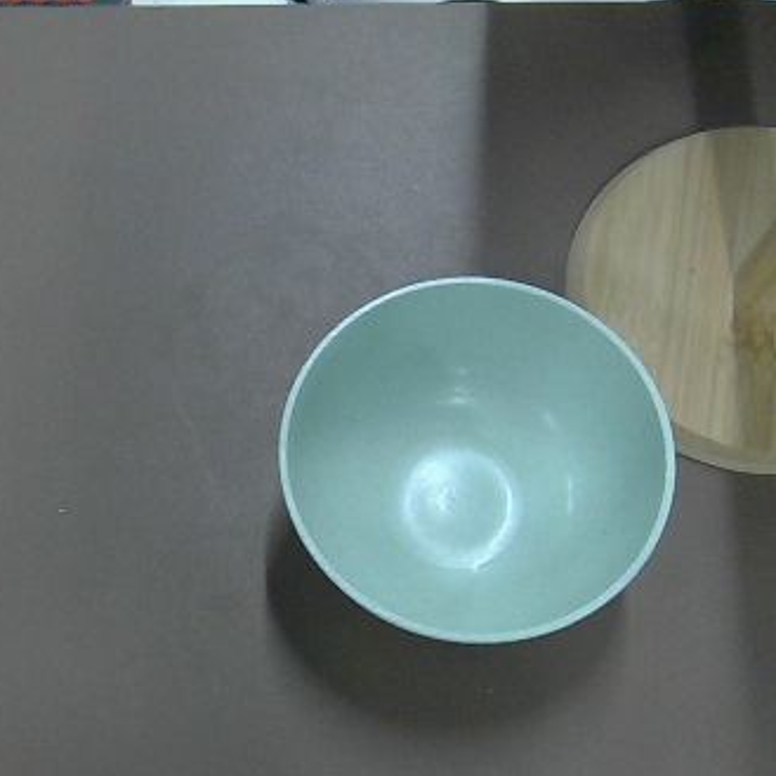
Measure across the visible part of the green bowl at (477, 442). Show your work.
True size ≈ 13.3 cm
Opposite edges: (281, 461), (673, 461)
Size in pixels = 673 - 281 = 392 px
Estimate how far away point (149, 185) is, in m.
0.474
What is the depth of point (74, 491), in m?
0.438
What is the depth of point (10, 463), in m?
0.443
